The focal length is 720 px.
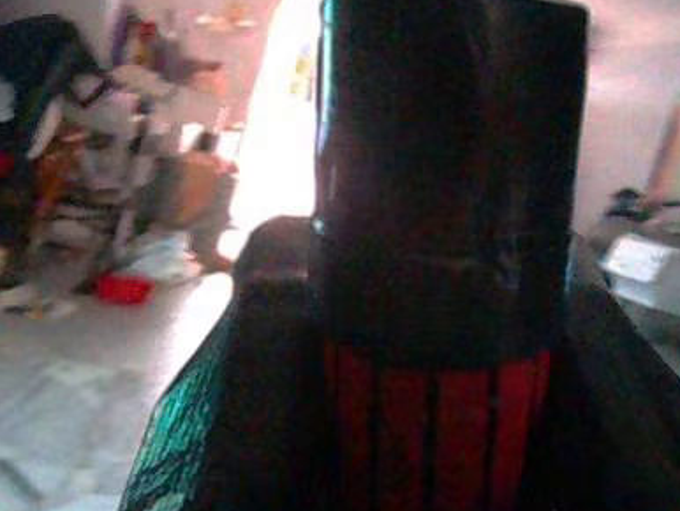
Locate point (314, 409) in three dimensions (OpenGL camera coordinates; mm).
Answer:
(-2, -13, -62)

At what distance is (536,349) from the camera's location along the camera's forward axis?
62 mm

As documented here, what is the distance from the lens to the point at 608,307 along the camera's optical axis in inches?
2.73

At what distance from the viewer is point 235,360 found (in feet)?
0.207

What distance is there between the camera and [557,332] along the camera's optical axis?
0.063 m

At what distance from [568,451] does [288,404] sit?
2.3cm

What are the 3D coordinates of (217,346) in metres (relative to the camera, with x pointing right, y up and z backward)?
(-0.011, -0.008, -0.066)

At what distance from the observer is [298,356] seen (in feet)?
0.210

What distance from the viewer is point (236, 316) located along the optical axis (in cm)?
6.8

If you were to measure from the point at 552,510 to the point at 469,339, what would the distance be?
0.053 ft

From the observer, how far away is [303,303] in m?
0.069

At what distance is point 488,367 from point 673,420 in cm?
1.6

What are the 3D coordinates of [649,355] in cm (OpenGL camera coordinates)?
(2.8, -0.9, -6.5)

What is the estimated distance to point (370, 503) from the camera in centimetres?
6.6

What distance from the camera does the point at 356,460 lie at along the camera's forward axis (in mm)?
65

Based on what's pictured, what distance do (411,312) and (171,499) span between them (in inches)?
0.93
